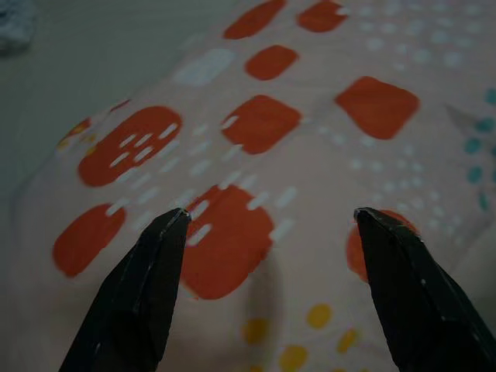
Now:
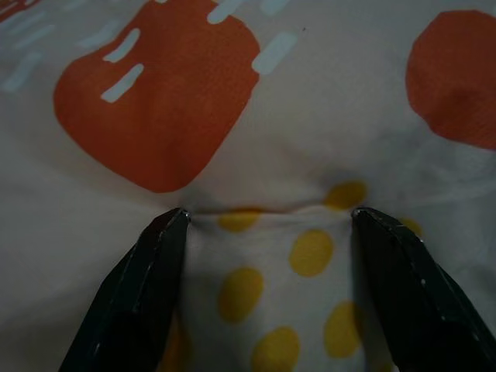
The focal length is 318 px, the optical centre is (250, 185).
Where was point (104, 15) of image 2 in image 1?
[188, 183]
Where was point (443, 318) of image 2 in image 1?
on the gripper
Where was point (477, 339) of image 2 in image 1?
on the gripper
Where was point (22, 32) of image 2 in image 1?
[136, 181]
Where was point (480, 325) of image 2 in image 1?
on the gripper
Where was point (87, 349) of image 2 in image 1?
on the gripper
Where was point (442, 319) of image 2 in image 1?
on the gripper
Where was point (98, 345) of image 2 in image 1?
on the gripper
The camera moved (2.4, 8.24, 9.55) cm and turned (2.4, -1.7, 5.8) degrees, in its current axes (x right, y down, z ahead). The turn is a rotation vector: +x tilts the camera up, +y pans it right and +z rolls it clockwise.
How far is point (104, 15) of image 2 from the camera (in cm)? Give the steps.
Same point in image 1: (188, 183)
Lens distortion: small
Corrected for the turn = (188, 183) rotated by (-2.4, 1.7, -5.8) degrees = (198, 202)
Shift in y = 202 − 15 = 187 px
Pixels from centre = 202 − 185 = 17 px
Depth = (focal length × move down − pixels from centre × move ahead) ÷ shift = (318 × 8.24 − 17 × 9.55) ÷ 187 = (2620.32 − 162.35) ÷ 187 = 2457.97 ÷ 187 = 13.1 cm
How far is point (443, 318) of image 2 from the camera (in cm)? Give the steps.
Same point in image 1: it moves with the camera, so can't triangulate
Depth by eye ≈ 6.6 cm
